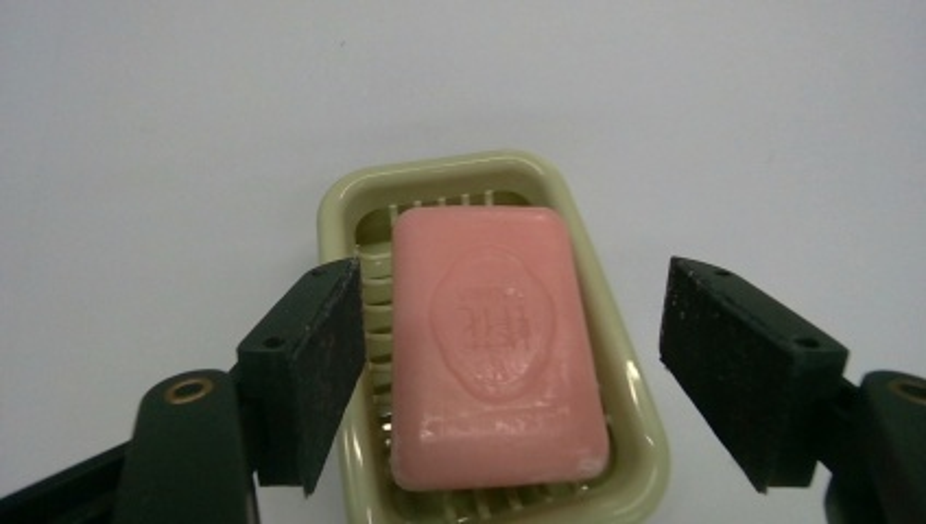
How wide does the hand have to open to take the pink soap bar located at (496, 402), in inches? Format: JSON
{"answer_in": 2.0}
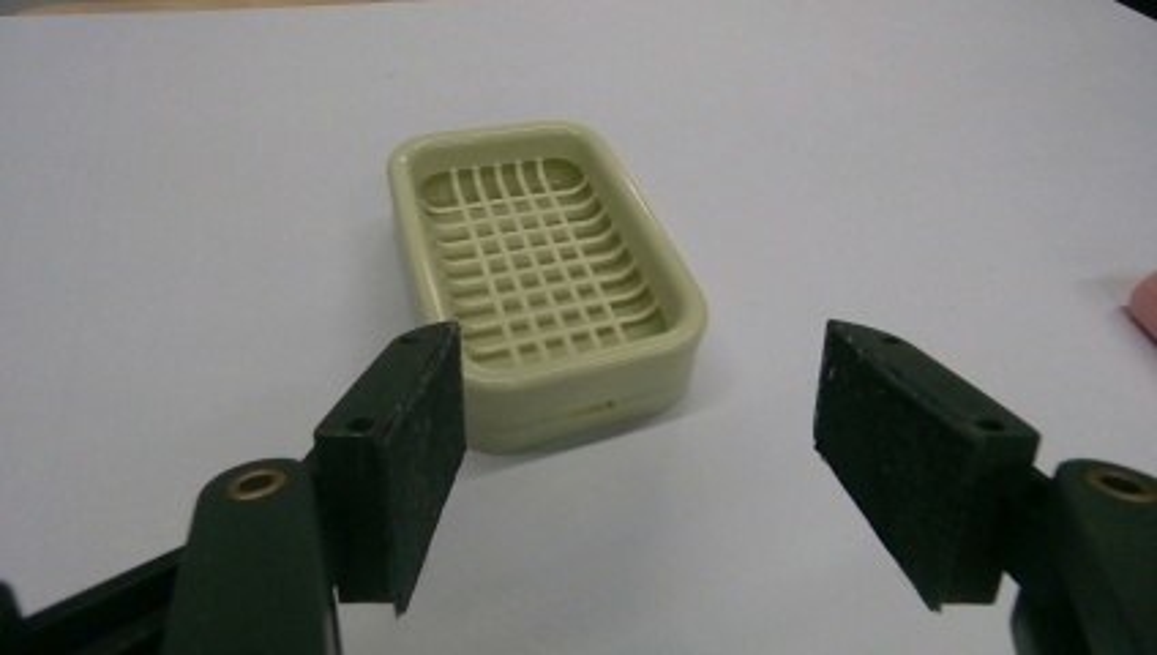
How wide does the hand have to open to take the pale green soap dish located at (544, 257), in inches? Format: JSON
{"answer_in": 3.2}
